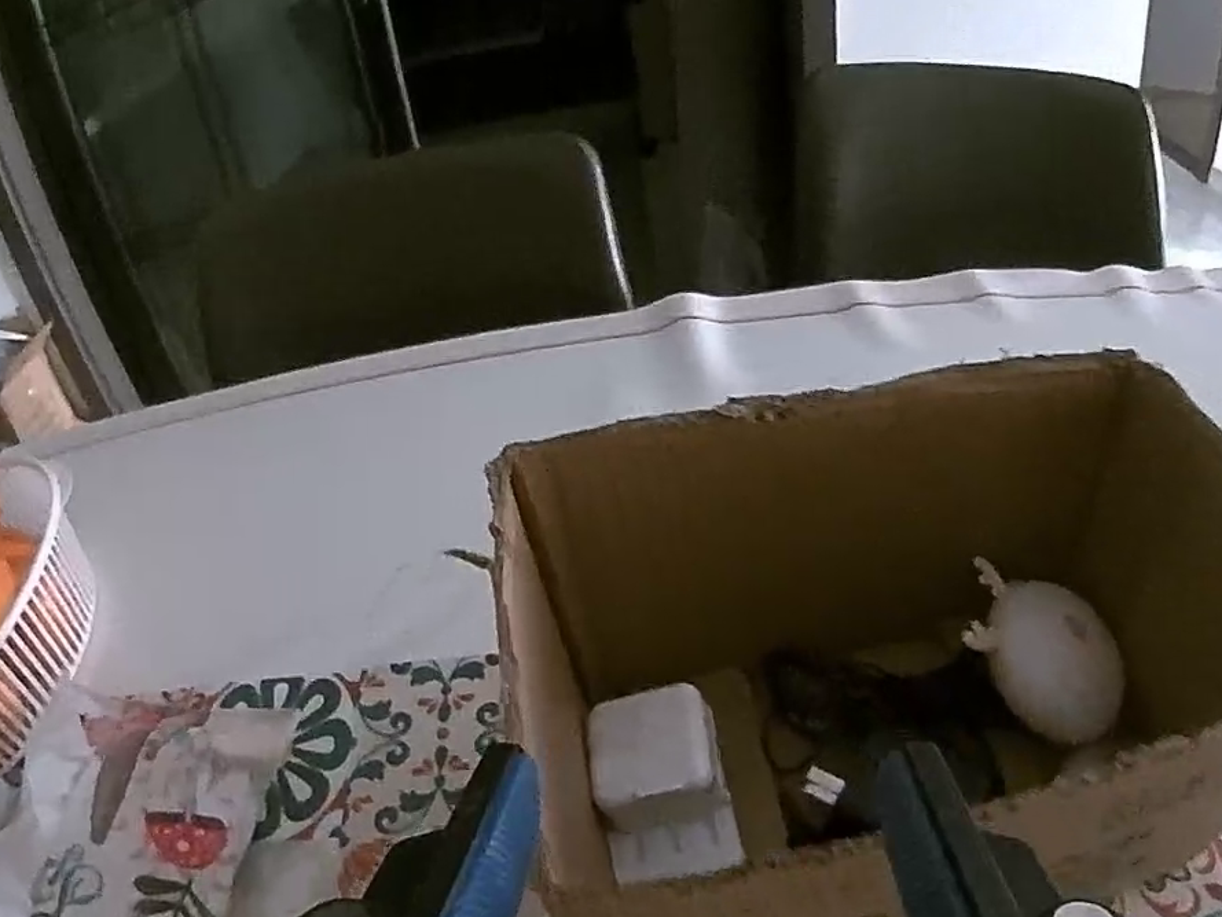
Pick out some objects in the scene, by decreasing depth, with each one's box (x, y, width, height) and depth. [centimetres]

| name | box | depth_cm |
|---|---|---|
| black chair | [795, 63, 369, 219] | 72.4 |
| black chair | [195, 132, 437, 252] | 59.9 |
| black cable | [759, 649, 258, 195] | 33.2 |
| white round object | [964, 560, 160, 187] | 30.2 |
| white power adapter | [588, 683, 154, 200] | 28.1 |

